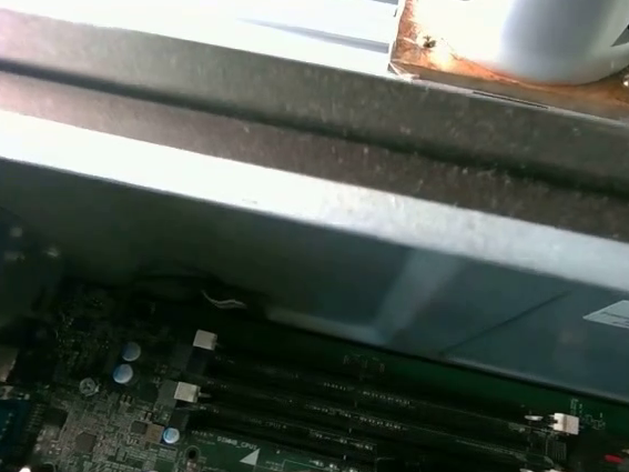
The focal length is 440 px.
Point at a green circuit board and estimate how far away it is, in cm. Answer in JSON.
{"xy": [293, 402], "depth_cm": 17.9}
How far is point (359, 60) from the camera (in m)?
0.260
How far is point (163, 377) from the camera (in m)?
0.182
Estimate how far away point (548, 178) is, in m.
0.046
